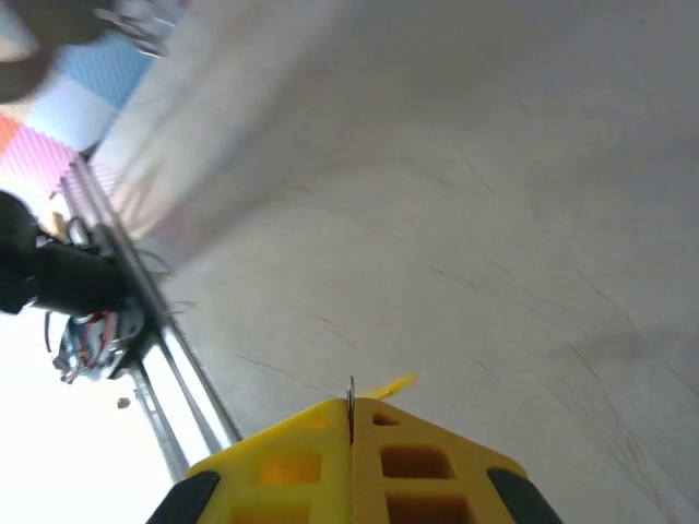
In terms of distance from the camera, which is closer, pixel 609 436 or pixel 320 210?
pixel 609 436

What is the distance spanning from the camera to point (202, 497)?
5.8 centimetres

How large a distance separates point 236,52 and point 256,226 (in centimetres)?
22.6

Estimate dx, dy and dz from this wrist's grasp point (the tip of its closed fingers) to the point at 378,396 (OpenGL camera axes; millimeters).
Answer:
(16, -35, -133)

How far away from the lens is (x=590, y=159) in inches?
7.92

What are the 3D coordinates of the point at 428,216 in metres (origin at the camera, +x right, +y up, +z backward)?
(0.048, 0.027, -0.244)

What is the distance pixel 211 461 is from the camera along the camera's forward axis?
6.7 centimetres

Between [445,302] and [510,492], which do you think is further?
[445,302]

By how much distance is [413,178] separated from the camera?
0.259 metres

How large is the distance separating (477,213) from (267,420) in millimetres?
175

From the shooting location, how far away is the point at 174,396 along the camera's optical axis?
0.324 meters

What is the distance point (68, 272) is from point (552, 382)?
0.384 metres

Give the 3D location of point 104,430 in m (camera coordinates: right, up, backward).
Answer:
(-0.205, -0.142, -0.362)

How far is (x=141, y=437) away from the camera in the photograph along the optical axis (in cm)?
33.1

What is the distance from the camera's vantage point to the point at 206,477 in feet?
0.206

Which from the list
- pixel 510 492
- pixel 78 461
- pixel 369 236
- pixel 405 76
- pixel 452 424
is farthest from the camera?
pixel 78 461

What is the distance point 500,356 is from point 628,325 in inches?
2.07

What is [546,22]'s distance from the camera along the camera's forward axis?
23.9 centimetres

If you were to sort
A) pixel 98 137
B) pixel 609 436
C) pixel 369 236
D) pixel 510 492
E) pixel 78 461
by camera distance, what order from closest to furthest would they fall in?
pixel 510 492, pixel 609 436, pixel 369 236, pixel 78 461, pixel 98 137

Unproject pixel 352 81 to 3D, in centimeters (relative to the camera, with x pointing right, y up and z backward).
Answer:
(0.6, 13.6, -32.0)

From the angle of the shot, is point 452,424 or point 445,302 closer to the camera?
point 452,424

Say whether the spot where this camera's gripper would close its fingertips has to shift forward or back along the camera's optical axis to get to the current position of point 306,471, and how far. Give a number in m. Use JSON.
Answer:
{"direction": "back", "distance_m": 0.020}

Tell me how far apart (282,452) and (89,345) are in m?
0.414

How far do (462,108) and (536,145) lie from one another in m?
0.055

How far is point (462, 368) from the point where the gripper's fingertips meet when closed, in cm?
12.6

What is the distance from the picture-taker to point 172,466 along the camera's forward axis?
0.300m

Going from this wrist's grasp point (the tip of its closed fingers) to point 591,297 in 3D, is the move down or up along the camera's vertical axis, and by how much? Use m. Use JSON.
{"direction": "up", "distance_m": 0.020}
